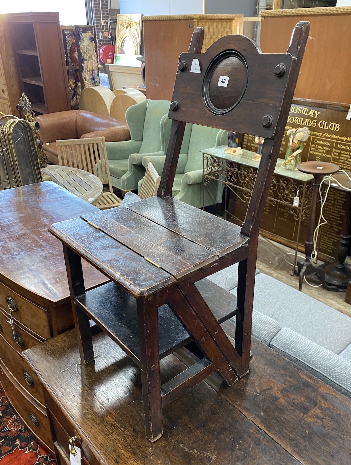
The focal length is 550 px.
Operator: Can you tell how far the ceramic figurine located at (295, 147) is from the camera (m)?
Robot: Approximately 3.235m.
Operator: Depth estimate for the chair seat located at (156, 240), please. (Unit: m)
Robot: Approximately 1.393m.
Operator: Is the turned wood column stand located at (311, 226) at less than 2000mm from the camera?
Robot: No.
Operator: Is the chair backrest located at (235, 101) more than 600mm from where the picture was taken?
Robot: Yes.
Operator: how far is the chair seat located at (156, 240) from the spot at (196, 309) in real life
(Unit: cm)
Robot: Approximately 20.0cm.
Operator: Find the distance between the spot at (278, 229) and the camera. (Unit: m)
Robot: Approximately 3.772m.
